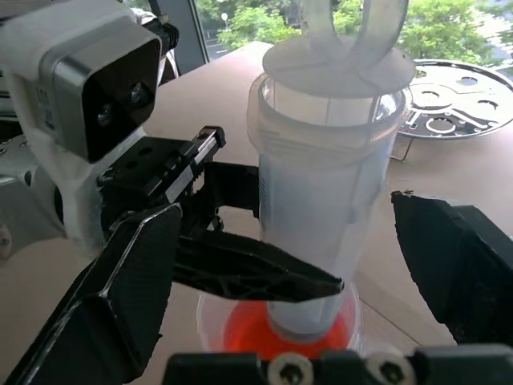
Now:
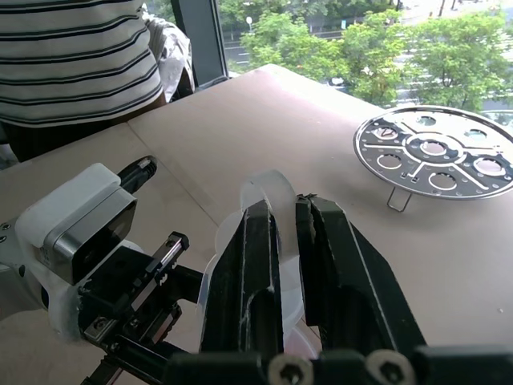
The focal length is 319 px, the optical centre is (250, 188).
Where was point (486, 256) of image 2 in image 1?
[490, 190]
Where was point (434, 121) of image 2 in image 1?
[424, 73]
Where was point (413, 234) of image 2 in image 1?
[417, 177]
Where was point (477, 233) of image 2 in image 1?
[479, 171]
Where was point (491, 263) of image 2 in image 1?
[497, 195]
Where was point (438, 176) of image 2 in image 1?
[435, 121]
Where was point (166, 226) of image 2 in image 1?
hidden
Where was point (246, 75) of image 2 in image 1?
[230, 54]
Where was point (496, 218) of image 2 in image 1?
[495, 156]
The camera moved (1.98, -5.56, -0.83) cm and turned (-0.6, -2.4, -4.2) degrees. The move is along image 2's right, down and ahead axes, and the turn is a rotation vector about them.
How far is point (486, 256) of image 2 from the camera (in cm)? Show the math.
Match in image 1: (490, 190)
Lens distortion: too large to triangulate
Depth by eye ≈ 33.7 cm
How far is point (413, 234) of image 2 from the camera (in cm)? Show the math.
Match in image 1: (417, 177)
Lens distortion: small
Corrected for the turn = (417, 177) rotated by (0.6, 2.4, 4.2) degrees = (435, 186)
Disparity in y = 186 - 234 = -48 px
Pixels from centre = 186 - 188 = -2 px
Depth = (focal length * move down - pixels from centre * move ahead) / disparity = (319 * (-5.56) - (-2) * (-0.83)) / (-48) = (-1773.64 - 1.66) / (-48) = -1775.3 / (-48) = 37.0 cm
